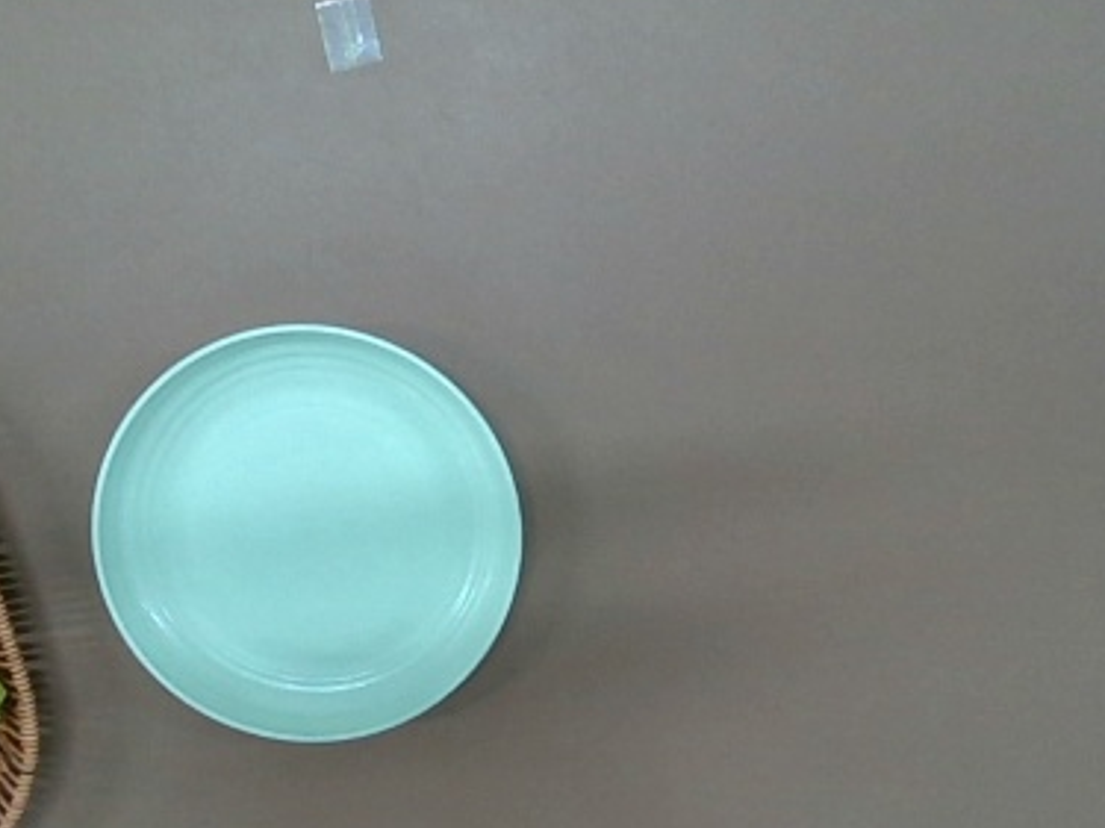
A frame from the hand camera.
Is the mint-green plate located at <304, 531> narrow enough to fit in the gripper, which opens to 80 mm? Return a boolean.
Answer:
False
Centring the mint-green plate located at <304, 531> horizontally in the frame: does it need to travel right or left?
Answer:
Right
